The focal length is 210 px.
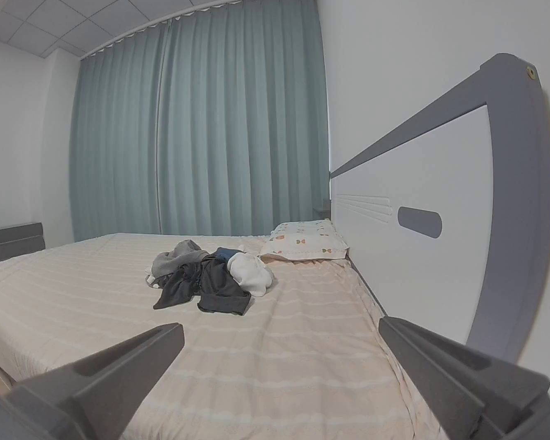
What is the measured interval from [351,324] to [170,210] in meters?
2.051

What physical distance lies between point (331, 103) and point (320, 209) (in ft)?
2.742

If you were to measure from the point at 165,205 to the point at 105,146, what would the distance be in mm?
1175

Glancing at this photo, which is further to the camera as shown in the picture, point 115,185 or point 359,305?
point 115,185

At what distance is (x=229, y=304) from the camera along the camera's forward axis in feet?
1.908

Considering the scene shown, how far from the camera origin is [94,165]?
2.137 metres

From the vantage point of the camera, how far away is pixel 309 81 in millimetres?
1743

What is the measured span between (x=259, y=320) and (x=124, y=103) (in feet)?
9.108

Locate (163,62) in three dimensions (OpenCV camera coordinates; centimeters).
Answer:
(-123.6, -173.4, 186.6)

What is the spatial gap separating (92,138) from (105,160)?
43.5 centimetres

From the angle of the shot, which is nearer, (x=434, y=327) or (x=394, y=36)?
(x=434, y=327)

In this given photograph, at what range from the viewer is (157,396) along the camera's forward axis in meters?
0.269

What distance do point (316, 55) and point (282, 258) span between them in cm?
189.2

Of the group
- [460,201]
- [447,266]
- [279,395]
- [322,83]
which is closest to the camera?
[460,201]

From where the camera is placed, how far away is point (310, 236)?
40.82 inches

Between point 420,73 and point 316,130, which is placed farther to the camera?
point 316,130

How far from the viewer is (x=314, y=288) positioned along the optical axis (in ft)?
2.304

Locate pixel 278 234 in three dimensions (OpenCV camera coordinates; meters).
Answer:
(0.020, 0.078, 1.121)

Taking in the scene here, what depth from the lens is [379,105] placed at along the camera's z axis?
491 millimetres

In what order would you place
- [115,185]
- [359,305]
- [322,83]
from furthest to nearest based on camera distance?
1. [115,185]
2. [322,83]
3. [359,305]

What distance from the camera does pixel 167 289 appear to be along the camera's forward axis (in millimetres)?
649

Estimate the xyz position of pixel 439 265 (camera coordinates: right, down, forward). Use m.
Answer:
(0.240, 0.066, 0.263)

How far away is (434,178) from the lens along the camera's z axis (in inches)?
10.70
